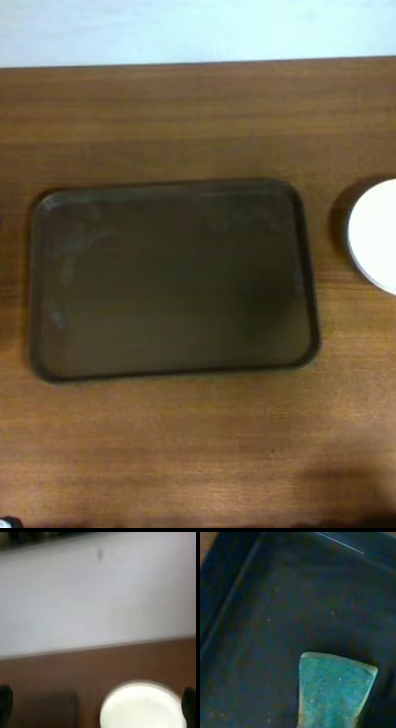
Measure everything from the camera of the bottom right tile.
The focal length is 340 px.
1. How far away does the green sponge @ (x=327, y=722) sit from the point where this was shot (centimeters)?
About 23.6 cm.
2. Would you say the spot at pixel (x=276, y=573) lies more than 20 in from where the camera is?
no
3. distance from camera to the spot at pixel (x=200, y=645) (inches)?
About 11.6 in from the camera.
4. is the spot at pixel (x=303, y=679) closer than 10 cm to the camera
no
